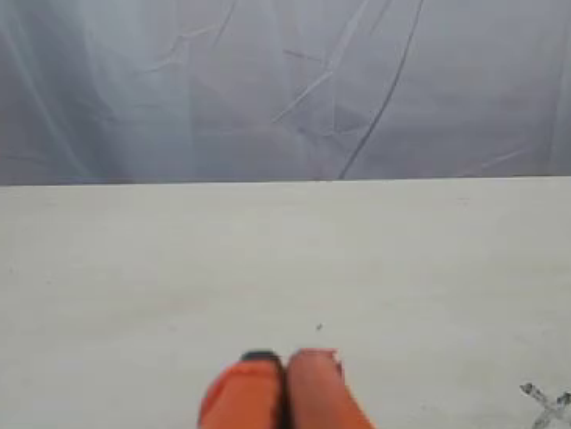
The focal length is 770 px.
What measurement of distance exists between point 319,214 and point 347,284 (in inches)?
4.68

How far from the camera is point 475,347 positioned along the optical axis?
1.597ft

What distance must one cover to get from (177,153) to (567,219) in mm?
421

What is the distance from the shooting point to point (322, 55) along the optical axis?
818 mm

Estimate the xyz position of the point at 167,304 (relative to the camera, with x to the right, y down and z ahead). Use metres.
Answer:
(-0.081, 0.062, 0.531)

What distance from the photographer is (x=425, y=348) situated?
0.485m

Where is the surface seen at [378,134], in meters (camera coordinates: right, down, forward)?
(0.105, -0.090, 0.869)

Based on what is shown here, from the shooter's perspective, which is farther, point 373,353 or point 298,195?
point 298,195

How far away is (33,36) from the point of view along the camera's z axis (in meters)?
0.799

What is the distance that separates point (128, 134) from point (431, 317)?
457 millimetres

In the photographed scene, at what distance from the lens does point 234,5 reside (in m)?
0.783

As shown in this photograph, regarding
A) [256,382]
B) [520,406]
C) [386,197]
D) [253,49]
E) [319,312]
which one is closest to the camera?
[256,382]

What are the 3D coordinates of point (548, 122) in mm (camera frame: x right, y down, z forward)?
(292, -102, 858)

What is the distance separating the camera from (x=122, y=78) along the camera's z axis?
2.679 feet

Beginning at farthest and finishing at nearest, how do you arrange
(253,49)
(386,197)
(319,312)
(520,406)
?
1. (253,49)
2. (386,197)
3. (319,312)
4. (520,406)

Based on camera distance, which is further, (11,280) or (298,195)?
(298,195)

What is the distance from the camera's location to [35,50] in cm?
80.7

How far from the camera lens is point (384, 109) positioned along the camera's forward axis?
0.854 metres

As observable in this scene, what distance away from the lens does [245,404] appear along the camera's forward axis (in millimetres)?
97

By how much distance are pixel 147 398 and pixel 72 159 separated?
487 mm

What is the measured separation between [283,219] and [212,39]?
249 mm

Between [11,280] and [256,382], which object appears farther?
[11,280]

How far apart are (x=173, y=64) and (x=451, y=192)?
321mm
